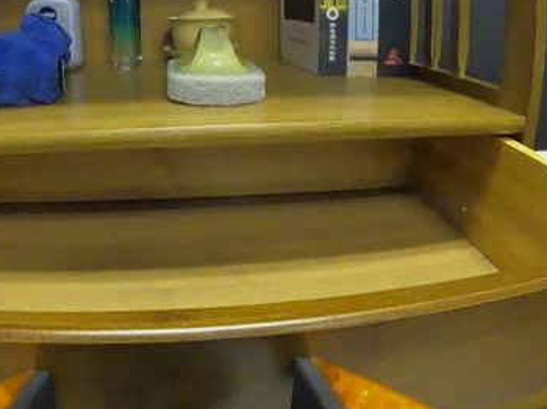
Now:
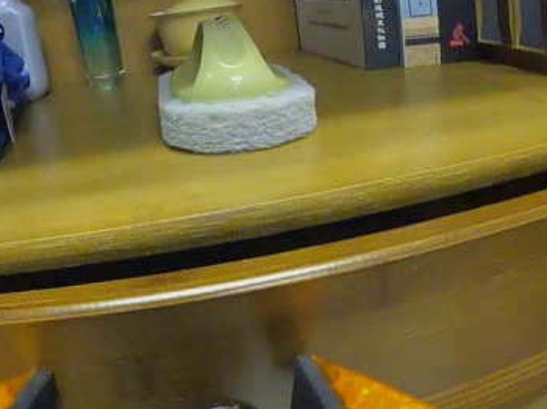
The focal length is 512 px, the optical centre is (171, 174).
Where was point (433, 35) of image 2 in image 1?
[372, 54]
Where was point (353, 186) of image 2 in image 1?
[269, 124]
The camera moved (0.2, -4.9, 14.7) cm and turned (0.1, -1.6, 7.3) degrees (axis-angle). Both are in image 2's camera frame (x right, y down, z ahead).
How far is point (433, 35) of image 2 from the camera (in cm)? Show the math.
Same point in image 1: (372, 54)
Lens distortion: too large to triangulate
Depth by eye ≈ 34.6 cm
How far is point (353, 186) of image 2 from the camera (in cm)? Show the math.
Same point in image 1: (269, 124)
Lens distortion: too large to triangulate
Depth by eye ≈ 17.2 cm
